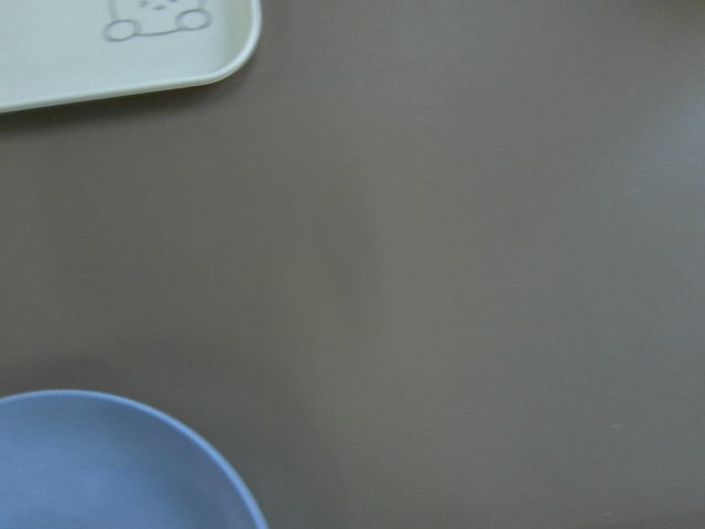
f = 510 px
Find a plate and give the pixel. If it isn't there, say NOT_FOUND.
x=100, y=463
the depth at the surface at x=350, y=202, in mm?
286 mm.
